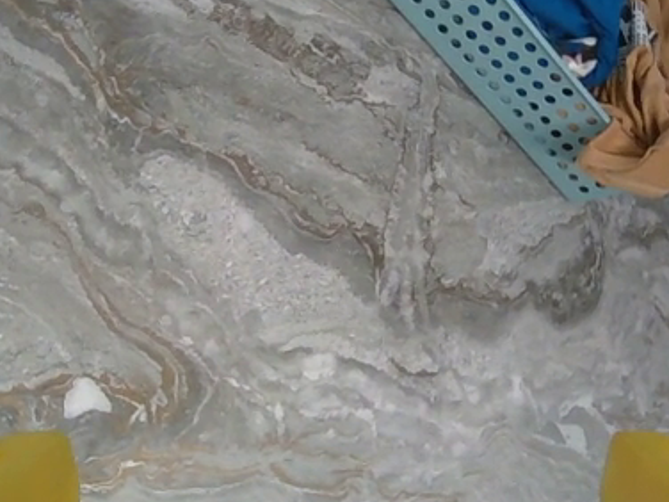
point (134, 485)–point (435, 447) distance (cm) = 19.3
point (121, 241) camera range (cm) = 34.7
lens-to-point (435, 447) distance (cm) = 44.1
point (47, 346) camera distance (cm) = 31.7
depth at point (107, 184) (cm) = 34.9
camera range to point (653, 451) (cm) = 8.4
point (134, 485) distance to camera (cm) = 32.8
